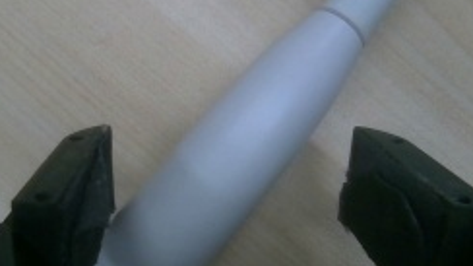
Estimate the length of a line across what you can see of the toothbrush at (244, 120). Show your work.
Physical size ≈ 2.5 cm
Edges: (219, 99), (290, 159)
Size in the image = √((290 − 219)² + (159 − 99)²) = 93 px
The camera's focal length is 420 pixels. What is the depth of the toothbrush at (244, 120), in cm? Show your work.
Depth = focal length × physical size / size in the image = 420 × 2.5 / 93 = 11.3 cm
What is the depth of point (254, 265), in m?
0.119
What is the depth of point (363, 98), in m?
0.123
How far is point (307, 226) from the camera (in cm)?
12.0
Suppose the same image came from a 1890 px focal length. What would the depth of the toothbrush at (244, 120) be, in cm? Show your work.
Depth = focal length × physical size / size in the image = 1890 × 2.5 / 93 = 50.8 cm
